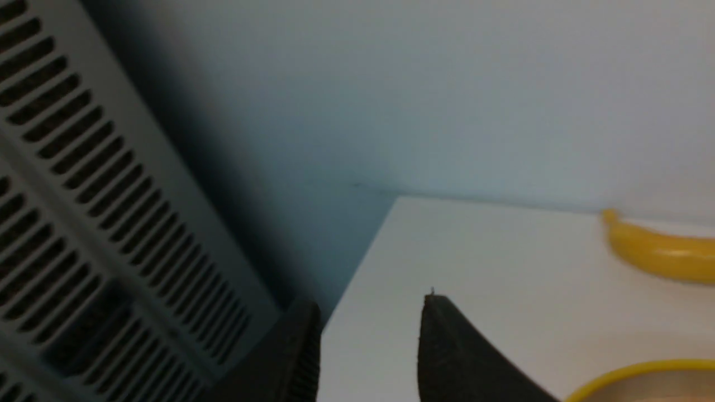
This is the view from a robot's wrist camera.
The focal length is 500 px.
the slanted grey slotted panel at (84, 223) depth estimate ... 21.5 inches
depth of pixel (132, 248) ... 23.7 inches
pixel (444, 123)/pixel (585, 114) closer to camera ... Pixel (585, 114)
estimated 3D distance, pixel (444, 123) to the slanted grey slotted panel at (84, 223) ... 15.8 inches
Euclidean distance pixel (623, 250) to pixel (473, 284) ... 5.4 inches
